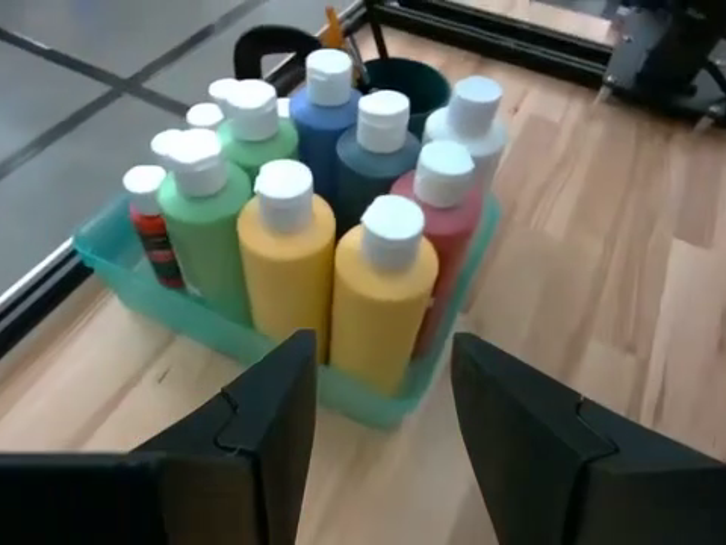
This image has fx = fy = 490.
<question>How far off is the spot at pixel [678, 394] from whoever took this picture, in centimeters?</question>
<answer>I'd estimate 35.9 centimeters.</answer>
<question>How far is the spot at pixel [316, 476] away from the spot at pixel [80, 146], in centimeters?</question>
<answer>It's about 181.5 centimeters.</answer>
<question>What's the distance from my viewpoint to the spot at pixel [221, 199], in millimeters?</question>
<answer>It's about 245 millimeters away.</answer>
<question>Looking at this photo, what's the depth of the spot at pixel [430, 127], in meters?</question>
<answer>About 0.297 meters from the camera.</answer>
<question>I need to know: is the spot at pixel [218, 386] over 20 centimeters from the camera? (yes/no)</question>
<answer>yes</answer>
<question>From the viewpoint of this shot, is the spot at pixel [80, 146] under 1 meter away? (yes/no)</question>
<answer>no</answer>
